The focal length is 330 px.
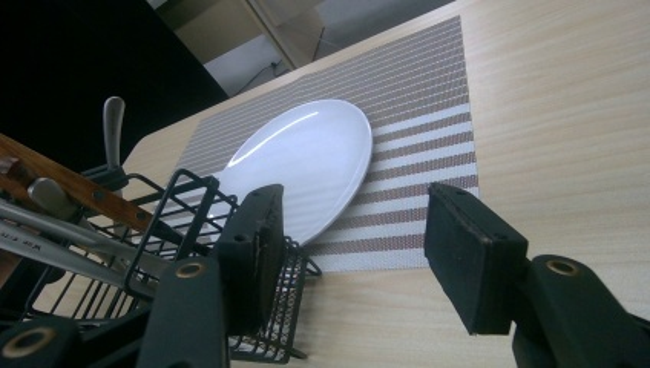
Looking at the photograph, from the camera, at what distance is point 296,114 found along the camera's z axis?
0.40m

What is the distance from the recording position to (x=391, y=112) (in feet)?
1.11

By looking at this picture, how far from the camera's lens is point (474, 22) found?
356 millimetres

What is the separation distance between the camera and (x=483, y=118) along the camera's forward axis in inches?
10.81

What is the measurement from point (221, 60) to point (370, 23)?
1.44m

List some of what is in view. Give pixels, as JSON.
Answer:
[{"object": "basket", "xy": [155, 253]}]

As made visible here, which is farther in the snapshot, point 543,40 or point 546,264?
point 543,40

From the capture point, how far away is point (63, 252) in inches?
7.20

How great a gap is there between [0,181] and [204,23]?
5.818 ft

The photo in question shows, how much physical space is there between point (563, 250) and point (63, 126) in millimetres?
1531

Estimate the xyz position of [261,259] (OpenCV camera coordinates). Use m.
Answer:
(-0.015, 0.017, 0.076)

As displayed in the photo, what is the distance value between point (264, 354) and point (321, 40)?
2.13 meters

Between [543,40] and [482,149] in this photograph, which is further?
[543,40]

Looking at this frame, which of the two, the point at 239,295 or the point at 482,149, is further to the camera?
the point at 482,149

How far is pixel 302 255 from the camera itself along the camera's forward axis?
0.25m

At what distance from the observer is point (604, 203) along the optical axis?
193 mm

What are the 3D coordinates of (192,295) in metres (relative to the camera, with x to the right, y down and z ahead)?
(-0.025, 0.021, 0.062)

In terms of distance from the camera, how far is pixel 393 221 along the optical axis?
262 mm
